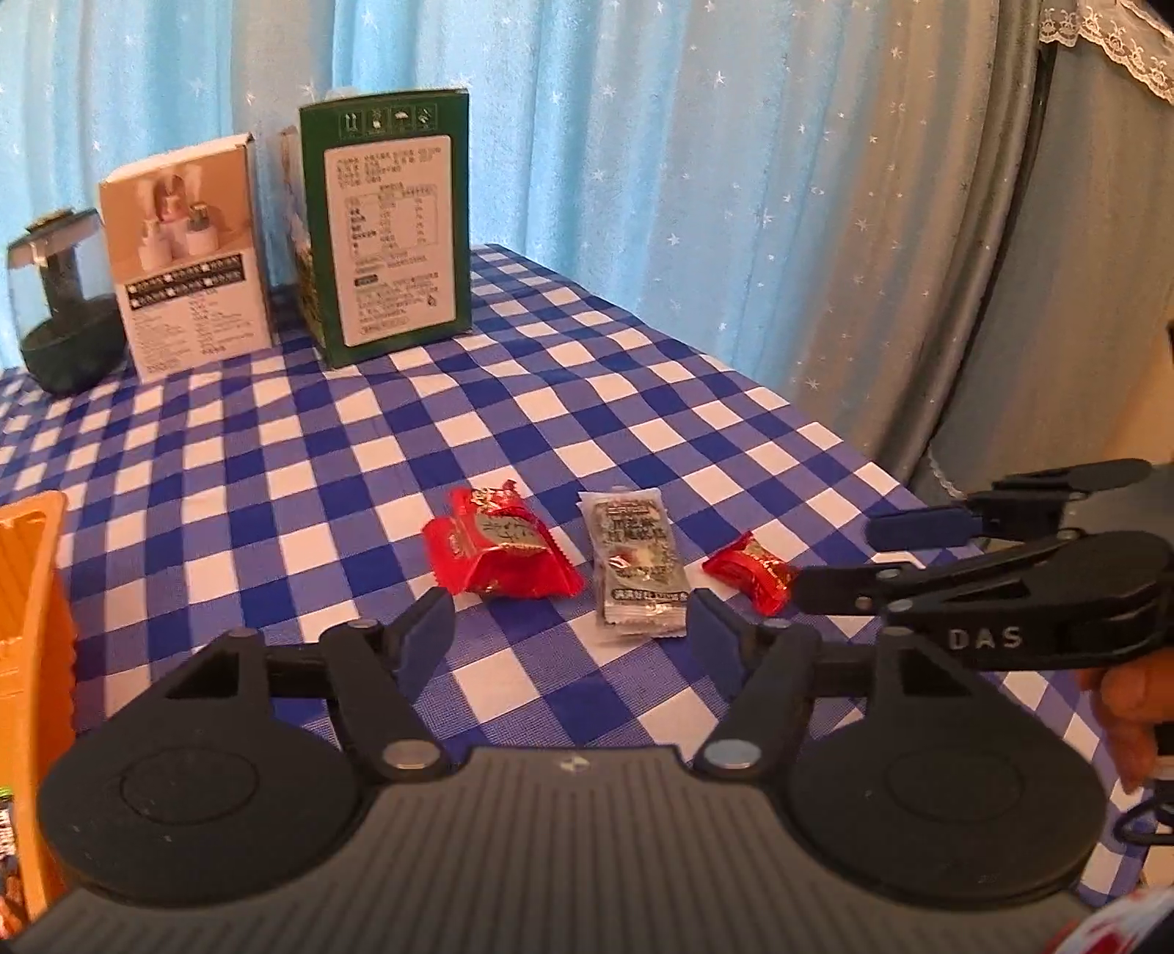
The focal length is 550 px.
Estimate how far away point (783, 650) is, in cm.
8.5
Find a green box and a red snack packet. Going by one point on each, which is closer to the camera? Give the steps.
Green box: at (376, 170), depth ≈ 32.4 cm
Red snack packet: at (743, 564), depth ≈ 24.8 cm
Depths: 24.8 < 32.4
Answer: red snack packet
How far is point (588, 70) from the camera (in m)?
0.608
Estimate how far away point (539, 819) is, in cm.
4.9
